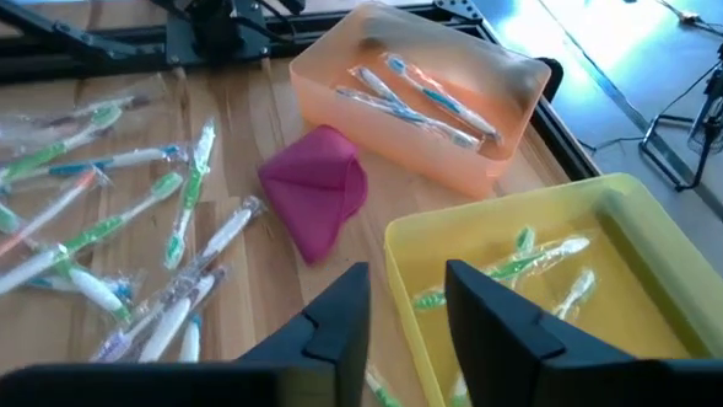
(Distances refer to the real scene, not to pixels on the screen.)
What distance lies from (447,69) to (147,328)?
0.449 meters

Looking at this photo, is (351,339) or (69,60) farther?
(69,60)

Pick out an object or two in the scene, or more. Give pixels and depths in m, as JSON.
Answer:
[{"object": "orange bin", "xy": [430, 97], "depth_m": 0.499}, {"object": "yellow bin", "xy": [565, 280], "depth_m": 0.364}]

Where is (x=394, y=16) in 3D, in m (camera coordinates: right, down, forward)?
(0.045, -0.251, 0.532)

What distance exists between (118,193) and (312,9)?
391mm

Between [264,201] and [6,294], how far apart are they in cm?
22.3

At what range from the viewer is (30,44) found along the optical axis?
0.499 m

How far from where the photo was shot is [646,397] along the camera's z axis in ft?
0.121

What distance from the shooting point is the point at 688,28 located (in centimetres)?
230.8

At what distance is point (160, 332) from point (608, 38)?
2.682 meters

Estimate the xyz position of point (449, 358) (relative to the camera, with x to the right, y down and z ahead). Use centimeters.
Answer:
(7.3, 12.7, 32.3)

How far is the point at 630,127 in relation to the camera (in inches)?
70.33

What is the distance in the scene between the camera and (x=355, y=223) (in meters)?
0.396

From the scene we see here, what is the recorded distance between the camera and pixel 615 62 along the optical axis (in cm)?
208.2

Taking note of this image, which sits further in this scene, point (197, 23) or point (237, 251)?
point (197, 23)

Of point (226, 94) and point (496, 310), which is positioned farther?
point (226, 94)

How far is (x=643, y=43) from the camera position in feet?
7.201

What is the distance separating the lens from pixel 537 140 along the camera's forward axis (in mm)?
477
